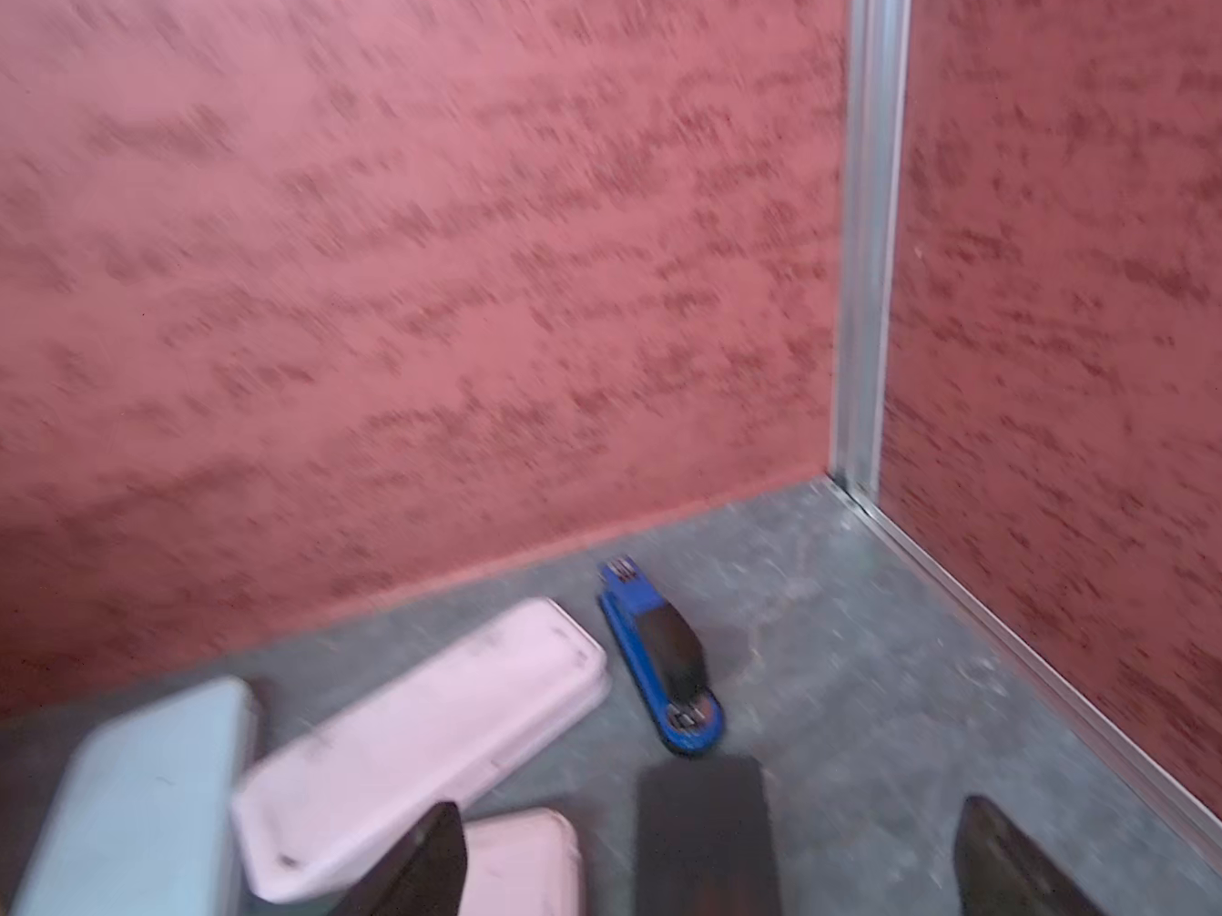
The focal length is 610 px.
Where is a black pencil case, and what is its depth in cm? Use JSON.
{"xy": [705, 905], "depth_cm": 27.4}
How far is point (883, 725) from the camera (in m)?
0.374
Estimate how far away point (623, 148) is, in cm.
43.5
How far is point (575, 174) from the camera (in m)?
0.432
